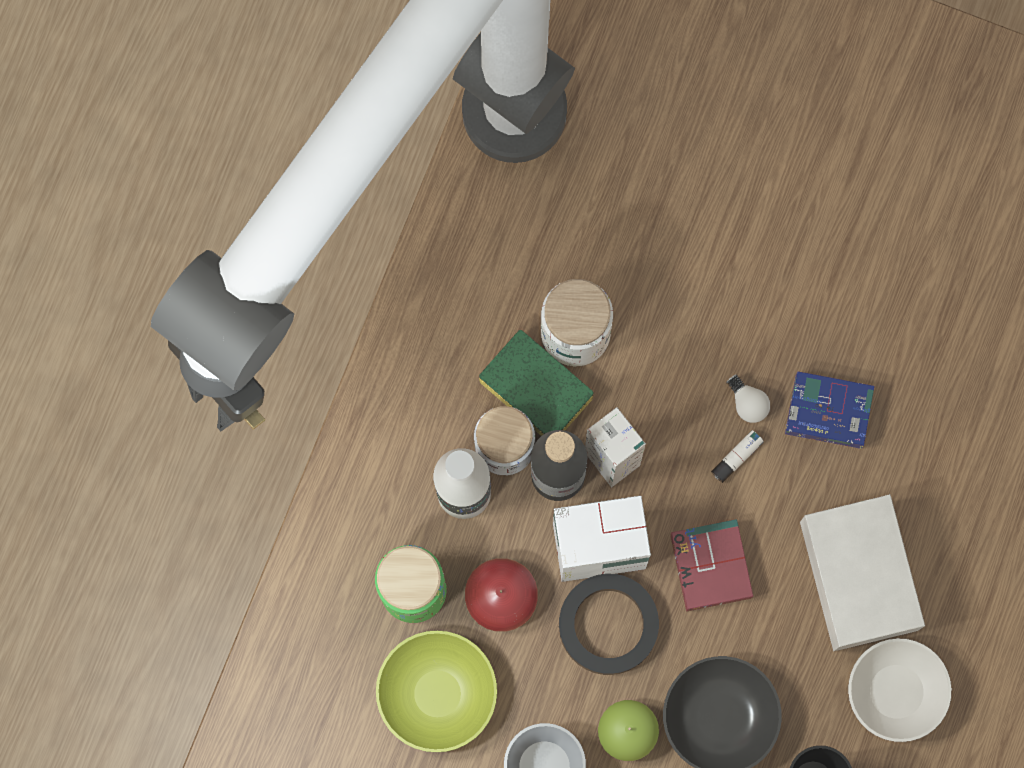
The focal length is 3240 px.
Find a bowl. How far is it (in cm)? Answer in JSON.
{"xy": [722, 714], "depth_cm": 354.7}
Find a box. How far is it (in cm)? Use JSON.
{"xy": [601, 538], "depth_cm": 342.6}
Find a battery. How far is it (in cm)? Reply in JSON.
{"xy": [737, 456], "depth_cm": 357.7}
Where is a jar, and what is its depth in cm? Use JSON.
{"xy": [576, 322], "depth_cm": 347.9}
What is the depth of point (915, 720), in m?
3.54
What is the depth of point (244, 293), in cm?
294.4
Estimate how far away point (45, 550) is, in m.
4.30
